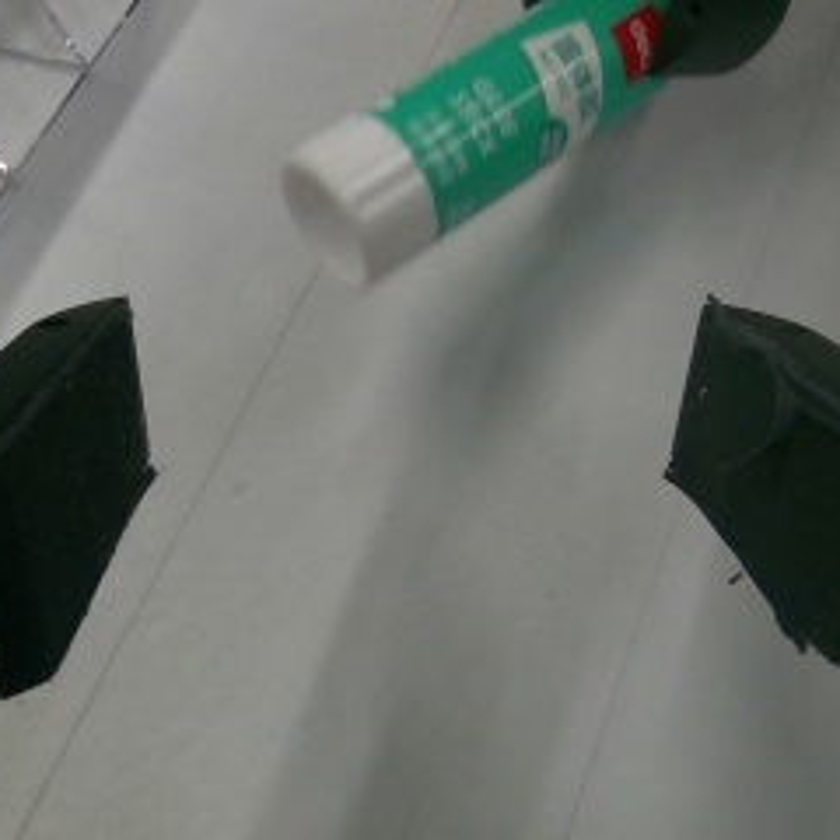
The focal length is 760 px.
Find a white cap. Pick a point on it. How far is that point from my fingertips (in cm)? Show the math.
Where the fingertips would meet: at (394, 387), depth ≈ 10.8 cm
White cap: at (358, 194), depth ≈ 11.6 cm
Forward = object depth − fingertip depth = 11.6 − 10.8 = 0.8 cm
Right of the fingertips ≈ -0.5 cm
Down from the fingertips ≈ -3.0 cm
Straight-line distance = √(forward² + right² + down²) = √(0.8² + (-0.5)² + (-3.0)²) = 3.1 cm
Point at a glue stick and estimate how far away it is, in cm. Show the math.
Location: (414, 162)
Opposite edges: (448, 64), (524, 181)
Span in the image = √((524 − 448)² + (181 − 64)²) = 140 px
Actual span ≈ 2.3 cm
Distance = focal length × actual span ÷ span in the image = 760 × 2.3 ÷ 140 = 12.5 cm
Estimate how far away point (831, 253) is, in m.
0.155
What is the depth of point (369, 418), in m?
0.165
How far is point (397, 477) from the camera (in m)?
0.159
